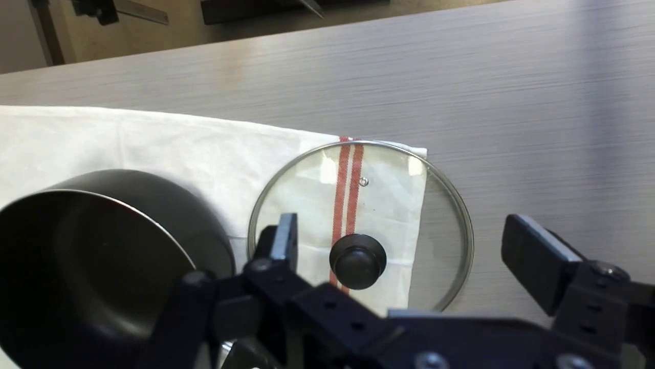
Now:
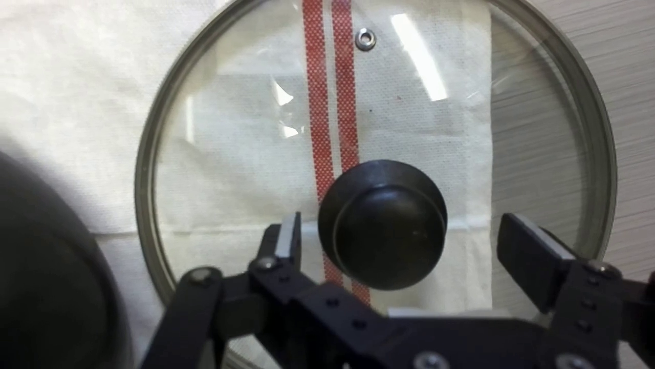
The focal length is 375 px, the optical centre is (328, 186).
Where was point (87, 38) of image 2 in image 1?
[239, 151]
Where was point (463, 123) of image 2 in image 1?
[406, 217]
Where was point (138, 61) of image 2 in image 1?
[260, 164]
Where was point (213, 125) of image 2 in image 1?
[289, 197]
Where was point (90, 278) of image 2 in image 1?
[228, 259]
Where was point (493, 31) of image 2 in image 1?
[427, 179]
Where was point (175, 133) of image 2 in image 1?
[271, 198]
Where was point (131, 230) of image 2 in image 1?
[243, 236]
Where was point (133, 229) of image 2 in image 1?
[244, 236]
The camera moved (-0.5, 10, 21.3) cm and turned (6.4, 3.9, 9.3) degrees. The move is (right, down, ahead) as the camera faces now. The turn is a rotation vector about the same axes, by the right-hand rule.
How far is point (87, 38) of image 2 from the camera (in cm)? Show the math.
Same point in image 1: (239, 151)
Lens distortion: small
Corrected for the turn = (239, 151) rotated by (-6.4, -3.9, -9.3) degrees = (211, 210)
Disparity in y = 210 - 38 = 172 px
Pixels from centre = 210 - 186 = 24 px
Depth = (focal length * move down - pixels from centre * move ahead) / disparity = (375 * 10 - 24 * 21.3) / 172 = (3750 - 511.2) / 172 = 3238.8 / 172 = 18.8 cm
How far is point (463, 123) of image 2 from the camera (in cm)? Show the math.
Same point in image 1: (406, 217)
Lens distortion: small
Corrected for the turn = (406, 217) rotated by (-6.4, -3.9, -9.3) degrees = (388, 248)
Disparity in y = 248 - 123 = 125 px
Pixels from centre = 248 - 186 = 62 px
Depth = (focal length * move down - pixels from centre * move ahead) / disparity = (375 * 10 - 62 * 21.3) / 125 = (3750 - 1320.6) / 125 = 2429.4 / 125 = 19.4 cm
